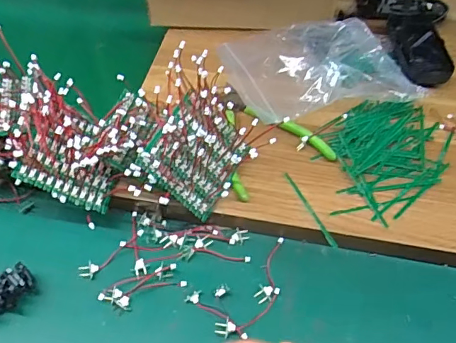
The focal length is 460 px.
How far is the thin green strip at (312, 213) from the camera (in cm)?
41.9
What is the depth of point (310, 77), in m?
0.478
